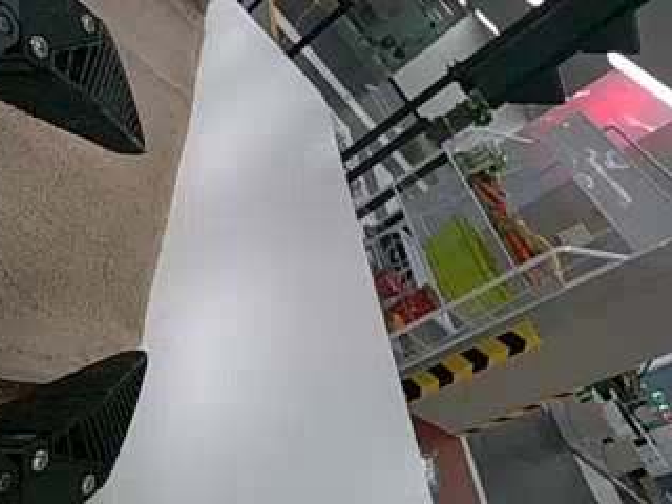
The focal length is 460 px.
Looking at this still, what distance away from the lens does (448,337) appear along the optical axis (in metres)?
2.047

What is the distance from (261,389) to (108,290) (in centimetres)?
14.2

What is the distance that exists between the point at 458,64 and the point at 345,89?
4.440 meters

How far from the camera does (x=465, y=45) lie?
9647 millimetres

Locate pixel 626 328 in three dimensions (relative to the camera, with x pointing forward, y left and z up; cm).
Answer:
(219.7, -137.7, -36.3)

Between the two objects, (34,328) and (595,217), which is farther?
(595,217)

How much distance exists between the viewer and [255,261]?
1.494ft

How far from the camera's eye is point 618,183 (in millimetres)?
1730

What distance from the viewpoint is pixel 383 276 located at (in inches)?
73.60

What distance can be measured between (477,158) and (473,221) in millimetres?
306

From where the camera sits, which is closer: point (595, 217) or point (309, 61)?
point (595, 217)

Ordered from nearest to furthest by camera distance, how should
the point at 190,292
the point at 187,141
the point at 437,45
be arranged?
1. the point at 190,292
2. the point at 187,141
3. the point at 437,45

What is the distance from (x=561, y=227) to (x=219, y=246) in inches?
88.47

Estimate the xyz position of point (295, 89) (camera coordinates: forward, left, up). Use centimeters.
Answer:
(92.2, 8.4, 33.1)

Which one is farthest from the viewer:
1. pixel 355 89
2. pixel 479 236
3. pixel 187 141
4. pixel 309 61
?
pixel 355 89

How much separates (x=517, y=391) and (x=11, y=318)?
8.745 ft

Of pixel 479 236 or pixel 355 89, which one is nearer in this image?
pixel 479 236

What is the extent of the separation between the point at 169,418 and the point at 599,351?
252.7 centimetres

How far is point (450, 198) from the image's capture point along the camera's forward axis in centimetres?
223.9

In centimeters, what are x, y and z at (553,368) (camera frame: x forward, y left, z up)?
(238.6, -112.0, -60.2)

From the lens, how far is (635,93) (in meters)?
2.583

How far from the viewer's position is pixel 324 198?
0.718m

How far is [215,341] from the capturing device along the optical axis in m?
0.347
